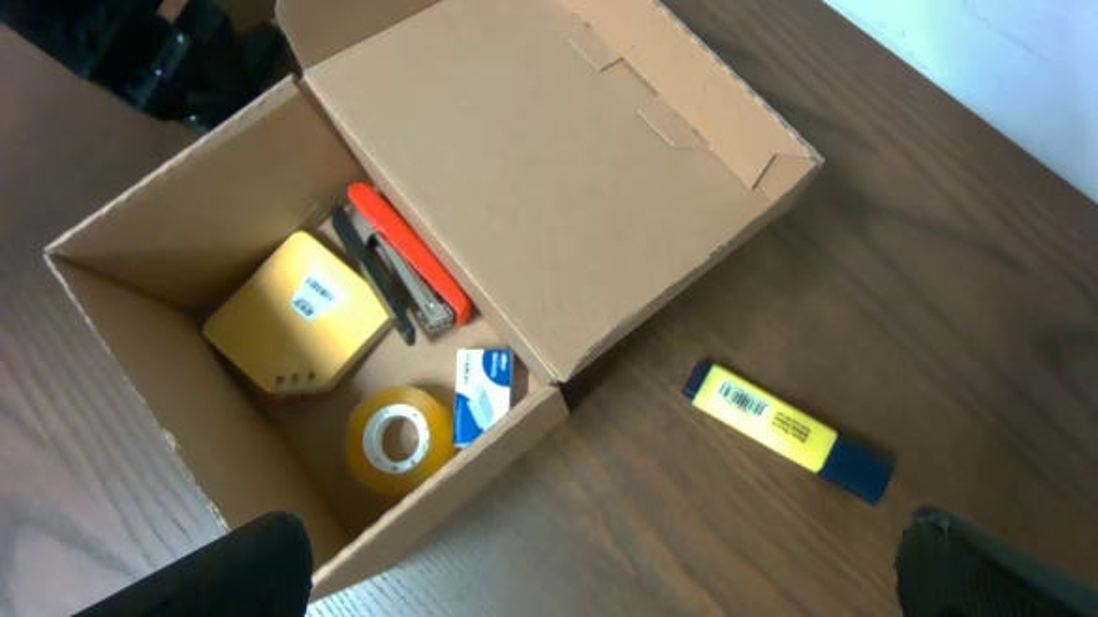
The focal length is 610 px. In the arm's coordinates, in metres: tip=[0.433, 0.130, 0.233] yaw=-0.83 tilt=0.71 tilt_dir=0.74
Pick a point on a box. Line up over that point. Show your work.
Box: at (583, 160)
Going straight down, the gripper lands at: (597, 525)
Offset right in the image ≈ -0.007 m
Offset up in the image ≈ 0.161 m
Image right, in the arm's axes = (cos(yaw), sin(yaw)) = (cos(-0.83), sin(-0.83)) = (0.675, -0.738)
Image up, in the arm's axes = (-sin(yaw), cos(yaw)) = (0.738, 0.675)
Move = offset right × image right + offset up × image up = -0.007 × (0.675, -0.738) + 0.161 × (0.738, 0.675) = (0.114, 0.114) m
Goal = tip + move = (0.433, 0.130) + (0.114, 0.114) = (0.547, 0.244) m
Length of the move = √(0.114² + 0.114²) = 0.161 m
Lined up before moving (within 0.02 m)? 0.161 ≥ 0.02, so no
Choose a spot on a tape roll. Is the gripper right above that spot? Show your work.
Tape roll: at (399, 405)
Going straight down, the gripper lands at: (597, 525)
Offset right in the image ≈ -0.105 m
Offset up in the image ≈ 0.061 m
Image right, in the arm's axes = (cos(yaw), sin(yaw)) = (cos(-0.83), sin(-0.83)) = (0.675, -0.738)
Image up, in the arm's axes = (-sin(yaw), cos(yaw)) = (0.738, 0.675)
Move = offset right × image right + offset up × image up = -0.105 × (0.675, -0.738) + 0.061 × (0.738, 0.675) = (-0.026, 0.119) m
Goal = tip + move = (0.433, 0.130) + (-0.026, 0.119) = (0.407, 0.249) m
Length of the move = √((-0.026)² + 0.119²) = 0.122 m
Lined up (within 0.02 m)? 0.122 ≥ 0.02, so no
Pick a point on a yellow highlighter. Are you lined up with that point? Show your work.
Yellow highlighter: at (721, 394)
Going straight down, the gripper lands at: (597, 525)
Offset right in the image ≈ 0.066 m
Offset up in the image ≈ 0.067 m
Image right, in the arm's axes = (cos(yaw), sin(yaw)) = (cos(-0.83), sin(-0.83)) = (0.675, -0.738)
Image up, in the arm's axes = (-sin(yaw), cos(yaw)) = (0.738, 0.675)
Move = offset right × image right + offset up × image up = 0.066 × (0.675, -0.738) + 0.067 × (0.738, 0.675) = (0.094, -0.003) m
Goal = tip + move = (0.433, 0.130) + (0.094, -0.003) = (0.527, 0.127) m
Length of the move = √(0.094² + (-0.003)²) = 0.094 m
Lined up (within 0.02 m)? 0.094 ≥ 0.02, so no
